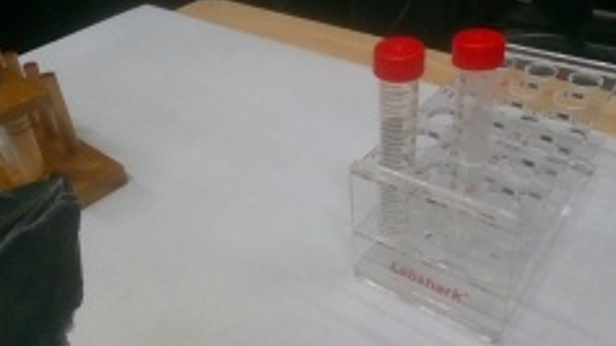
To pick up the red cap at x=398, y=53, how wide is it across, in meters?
0.018 m.
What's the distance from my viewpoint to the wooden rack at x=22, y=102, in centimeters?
31.1 cm.
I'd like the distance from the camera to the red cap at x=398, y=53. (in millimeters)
225 mm.
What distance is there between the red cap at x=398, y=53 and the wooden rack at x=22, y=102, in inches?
8.3 in.
